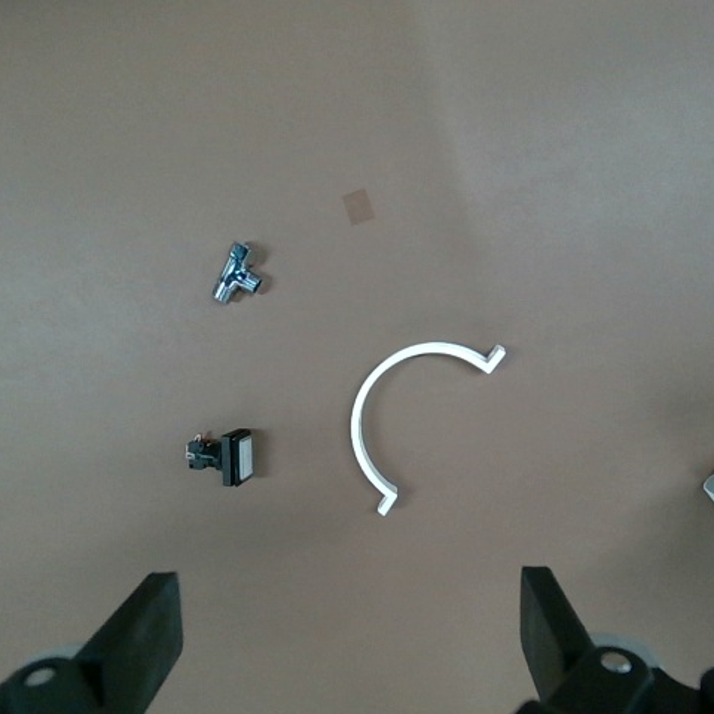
Give the along-axis distance from the fingertip plane to the white curved strip. No need to be exact.
About 39 cm.
how far to strafe and how far to raise or lower to aim at the white curved strip
No need to be exact.
Right by 5 cm, up by 4 cm.
